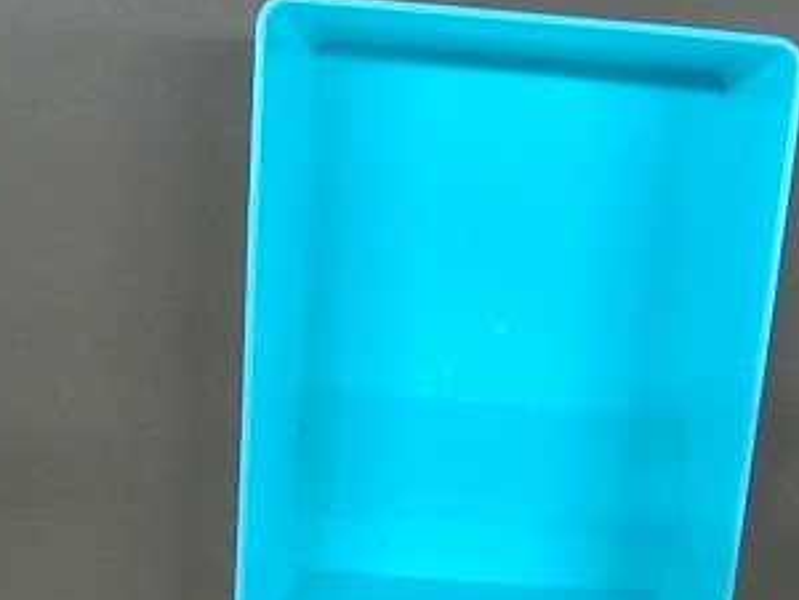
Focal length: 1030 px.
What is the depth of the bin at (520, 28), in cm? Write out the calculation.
Real size: about 23.7 cm
Opposite edges: (246, 332), (765, 366)
Size in the image = sqrt((765 - 246)^2 + (366 - 332)^2) = 520 px
Depth = focal length * real size / size in the image = 1030 * 23.7 / 520 = 46.9 cm
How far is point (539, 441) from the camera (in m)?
0.584
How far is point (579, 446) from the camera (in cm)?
58.5
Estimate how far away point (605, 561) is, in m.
0.597
